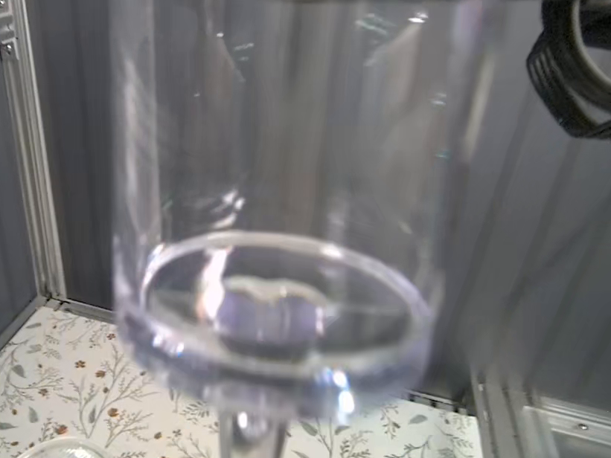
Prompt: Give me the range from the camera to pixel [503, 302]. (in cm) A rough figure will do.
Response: approximately 78 cm

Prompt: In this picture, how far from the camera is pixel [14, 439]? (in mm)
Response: approximately 587 mm

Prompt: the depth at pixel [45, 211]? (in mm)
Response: approximately 803 mm

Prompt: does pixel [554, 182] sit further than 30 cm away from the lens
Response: yes

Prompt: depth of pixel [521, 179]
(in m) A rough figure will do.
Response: approximately 0.70 m

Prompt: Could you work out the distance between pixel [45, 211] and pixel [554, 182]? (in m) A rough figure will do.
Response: approximately 0.74 m

